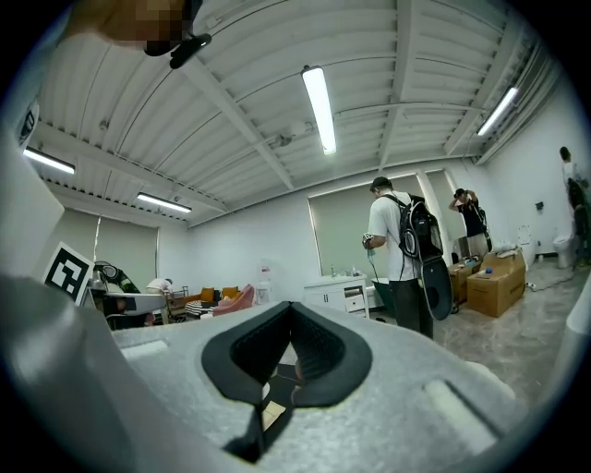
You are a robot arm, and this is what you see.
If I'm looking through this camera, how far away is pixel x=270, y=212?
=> 3.34 meters
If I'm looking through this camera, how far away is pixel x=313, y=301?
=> 2.16 meters
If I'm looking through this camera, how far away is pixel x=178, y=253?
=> 3.63 meters
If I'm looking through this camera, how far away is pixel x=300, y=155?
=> 2.31 meters
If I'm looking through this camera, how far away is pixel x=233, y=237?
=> 3.52 meters
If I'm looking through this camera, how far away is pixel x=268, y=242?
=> 3.21 meters
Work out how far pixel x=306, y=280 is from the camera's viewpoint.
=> 2.81 meters
